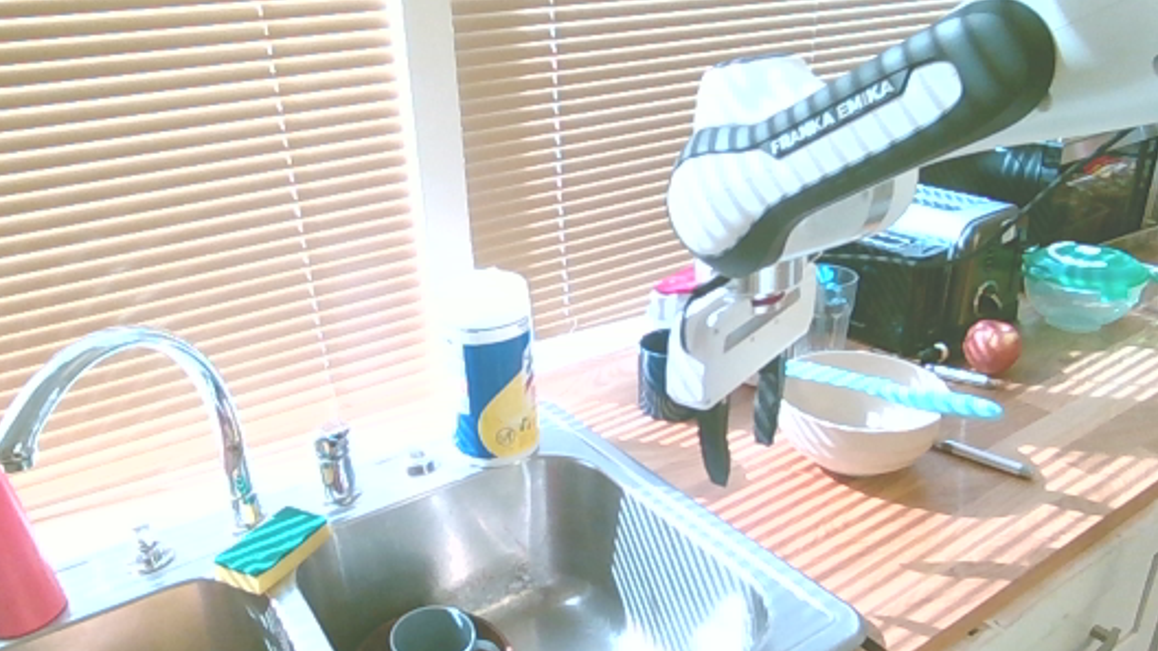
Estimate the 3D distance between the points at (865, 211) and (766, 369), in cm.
24.2
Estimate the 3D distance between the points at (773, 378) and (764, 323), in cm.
8.0
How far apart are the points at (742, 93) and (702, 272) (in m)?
0.145
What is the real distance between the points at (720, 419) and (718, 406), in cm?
1.4
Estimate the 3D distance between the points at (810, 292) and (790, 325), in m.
0.039
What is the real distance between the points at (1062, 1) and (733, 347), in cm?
35.2
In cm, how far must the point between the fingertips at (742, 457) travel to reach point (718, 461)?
5.6
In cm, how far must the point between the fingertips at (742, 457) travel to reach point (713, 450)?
6.3
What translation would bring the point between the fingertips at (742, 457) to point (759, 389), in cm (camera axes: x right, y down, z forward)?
1.9, -6.1, 1.1
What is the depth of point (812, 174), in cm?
49.1
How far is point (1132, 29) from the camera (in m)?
0.378
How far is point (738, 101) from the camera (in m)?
0.635
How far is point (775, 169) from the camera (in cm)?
50.9
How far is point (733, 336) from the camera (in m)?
0.697
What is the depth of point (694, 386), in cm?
67.2
